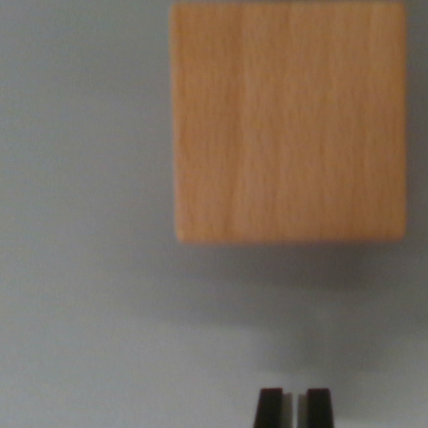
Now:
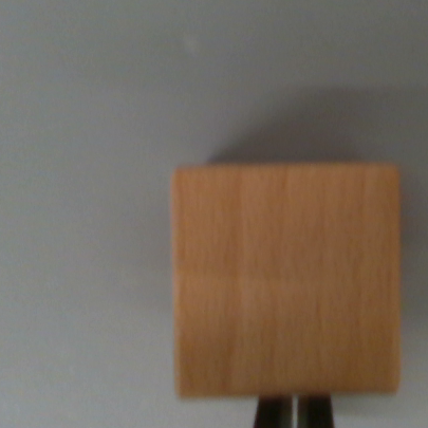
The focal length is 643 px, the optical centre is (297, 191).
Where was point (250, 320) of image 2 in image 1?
[253, 161]
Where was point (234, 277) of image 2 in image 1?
[235, 116]
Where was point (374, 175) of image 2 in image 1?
[380, 11]
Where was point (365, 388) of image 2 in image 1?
[368, 231]
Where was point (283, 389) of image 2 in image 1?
[286, 231]
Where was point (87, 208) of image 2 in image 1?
[86, 85]
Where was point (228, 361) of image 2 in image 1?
[230, 203]
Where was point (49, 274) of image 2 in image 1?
[48, 152]
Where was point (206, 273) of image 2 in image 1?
[207, 111]
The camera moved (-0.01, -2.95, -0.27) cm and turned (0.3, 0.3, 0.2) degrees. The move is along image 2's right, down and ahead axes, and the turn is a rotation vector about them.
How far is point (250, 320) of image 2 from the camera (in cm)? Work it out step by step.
In image 1: (253, 161)
Lens distortion: small
With the camera's turn undone = (253, 161) rotated by (-0.3, -0.3, -0.2) degrees = (250, 165)
Disparity in y = 165 − 320 = -155 px
Pixels from centre = 165 − 191 = -26 px
Depth = (focal length × move down − pixels from centre × move ahead) / disparity = (643 × (-2.95) − (-26) × (-0.27)) / (-155) = (-1896.85 − 7.02) / (-155) = -1903.87 / (-155) = 12.3 cm
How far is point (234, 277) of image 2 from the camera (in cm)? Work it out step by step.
In image 1: (235, 116)
Lens distortion: small
With the camera's turn undone = (235, 116) rotated by (-0.3, -0.3, -0.2) degrees = (231, 120)
Disparity in y = 120 − 277 = -157 px
Pixels from centre = 120 − 191 = -71 px
Depth = (focal length × move down − pixels from centre × move ahead) / disparity = (643 × (-2.95) − (-71) × (-0.27)) / (-157) = (-1896.85 − 19.17) / (-157) = -1916.02 / (-157) = 12.2 cm
